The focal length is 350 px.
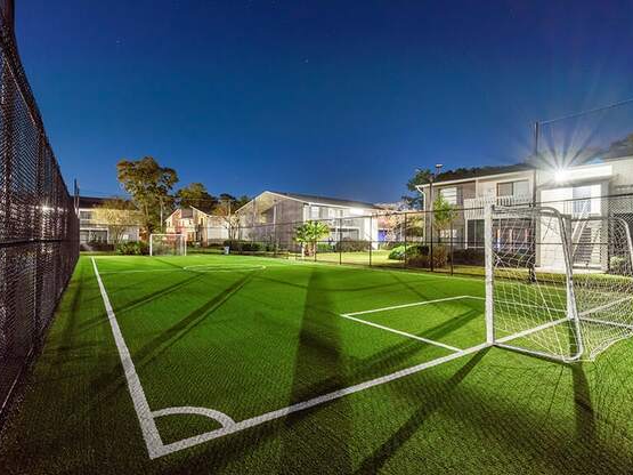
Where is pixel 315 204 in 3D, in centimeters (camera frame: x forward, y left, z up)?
(3320, 17, 305)

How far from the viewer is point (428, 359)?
3.89 meters

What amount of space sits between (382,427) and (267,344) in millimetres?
2185

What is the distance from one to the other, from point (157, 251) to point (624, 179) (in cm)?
2877

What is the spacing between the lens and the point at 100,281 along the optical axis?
10.4 m

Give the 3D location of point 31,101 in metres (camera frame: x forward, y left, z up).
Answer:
(3.63, 3.02, 1.44)

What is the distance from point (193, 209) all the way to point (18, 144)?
161ft

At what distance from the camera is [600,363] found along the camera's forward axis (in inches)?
151

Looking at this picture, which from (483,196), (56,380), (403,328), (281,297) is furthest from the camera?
(483,196)

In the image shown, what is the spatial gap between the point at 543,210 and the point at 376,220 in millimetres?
36467

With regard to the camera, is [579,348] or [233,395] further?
[579,348]

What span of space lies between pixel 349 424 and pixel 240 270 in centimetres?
1223

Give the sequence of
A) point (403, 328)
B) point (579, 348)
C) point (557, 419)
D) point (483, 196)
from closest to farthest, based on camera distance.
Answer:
point (557, 419), point (579, 348), point (403, 328), point (483, 196)

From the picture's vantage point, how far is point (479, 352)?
4.15 m

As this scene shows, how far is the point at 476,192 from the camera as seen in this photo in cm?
2414

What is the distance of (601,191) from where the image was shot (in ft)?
57.8

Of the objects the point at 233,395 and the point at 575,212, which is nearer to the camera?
the point at 233,395

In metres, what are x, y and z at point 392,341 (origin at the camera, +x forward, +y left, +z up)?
(4.53, -0.97, -1.33)

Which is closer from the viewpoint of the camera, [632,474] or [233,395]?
[632,474]

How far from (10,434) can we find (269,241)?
29.3 metres

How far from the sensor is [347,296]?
814cm

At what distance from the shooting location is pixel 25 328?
351 centimetres

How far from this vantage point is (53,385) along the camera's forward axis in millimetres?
3065
